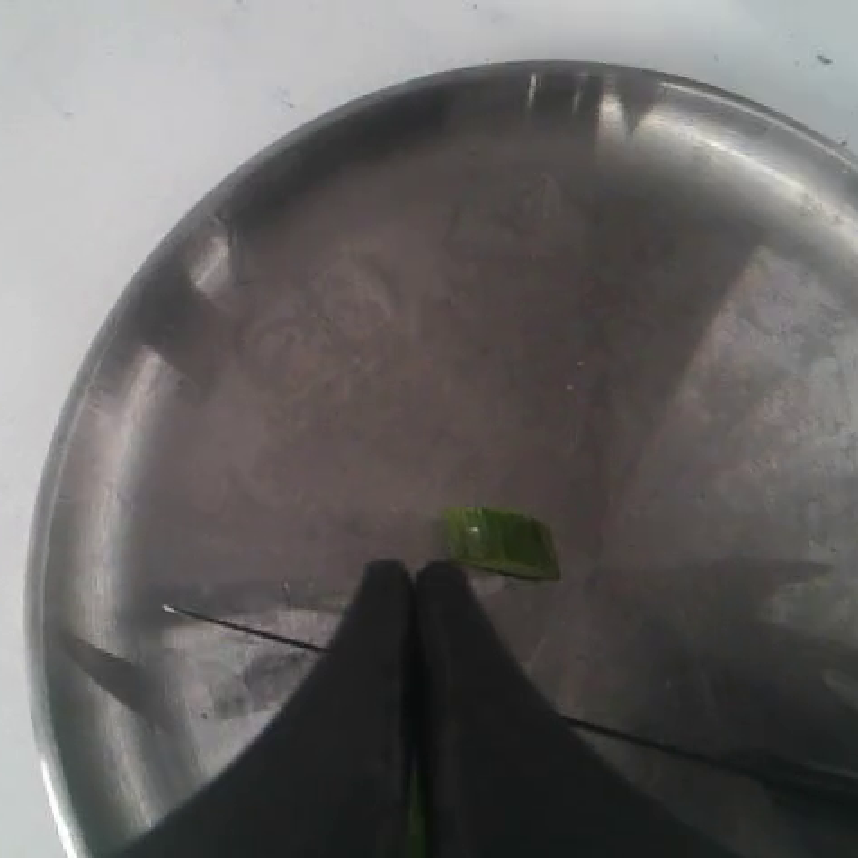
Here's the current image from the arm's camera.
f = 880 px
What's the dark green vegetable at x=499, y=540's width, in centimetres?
1.4
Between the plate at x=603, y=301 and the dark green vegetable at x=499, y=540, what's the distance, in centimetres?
7.8
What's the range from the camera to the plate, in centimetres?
24.3
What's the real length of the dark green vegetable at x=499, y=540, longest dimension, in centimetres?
2.7
